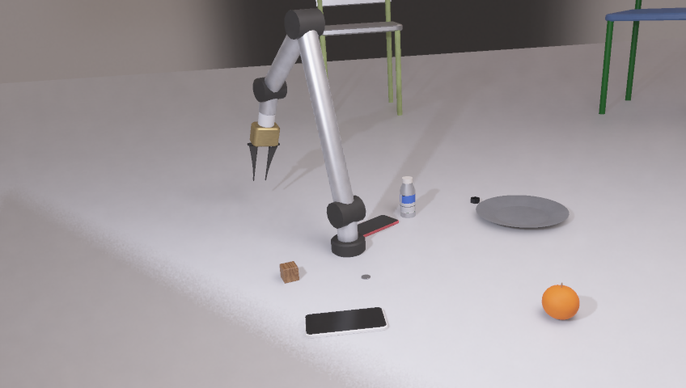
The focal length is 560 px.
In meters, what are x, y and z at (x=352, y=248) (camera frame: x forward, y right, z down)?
(1.392, 0.023, 0.135)

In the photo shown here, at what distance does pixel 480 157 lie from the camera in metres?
2.155

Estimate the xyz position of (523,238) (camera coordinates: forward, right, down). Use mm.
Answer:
(1448, 466, 114)

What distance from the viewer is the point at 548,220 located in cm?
152.9

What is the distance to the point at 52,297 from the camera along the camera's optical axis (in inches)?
51.29

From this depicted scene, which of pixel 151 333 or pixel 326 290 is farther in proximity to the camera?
pixel 326 290

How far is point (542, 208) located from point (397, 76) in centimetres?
147.2

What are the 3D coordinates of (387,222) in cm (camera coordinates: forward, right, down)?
(157.8, 12.6, 8.1)

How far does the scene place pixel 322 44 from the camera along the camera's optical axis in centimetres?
283.2

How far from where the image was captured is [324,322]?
1117 millimetres

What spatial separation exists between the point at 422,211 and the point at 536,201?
334 millimetres

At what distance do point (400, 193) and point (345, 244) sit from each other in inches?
11.72

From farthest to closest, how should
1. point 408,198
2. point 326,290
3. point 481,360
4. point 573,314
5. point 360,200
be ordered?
point 408,198 > point 360,200 > point 326,290 > point 573,314 > point 481,360

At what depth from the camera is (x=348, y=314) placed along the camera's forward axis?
44.76 inches

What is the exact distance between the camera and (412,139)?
2475 millimetres

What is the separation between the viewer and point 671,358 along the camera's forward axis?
3.145 ft

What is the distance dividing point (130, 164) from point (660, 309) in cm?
200.9

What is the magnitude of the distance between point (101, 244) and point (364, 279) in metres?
0.784

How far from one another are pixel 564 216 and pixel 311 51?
2.644 ft

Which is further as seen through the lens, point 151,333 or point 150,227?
point 150,227

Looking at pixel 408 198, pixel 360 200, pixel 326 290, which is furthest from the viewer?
pixel 408 198

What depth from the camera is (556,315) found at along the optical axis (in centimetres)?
106.9

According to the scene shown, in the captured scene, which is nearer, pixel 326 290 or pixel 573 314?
pixel 573 314
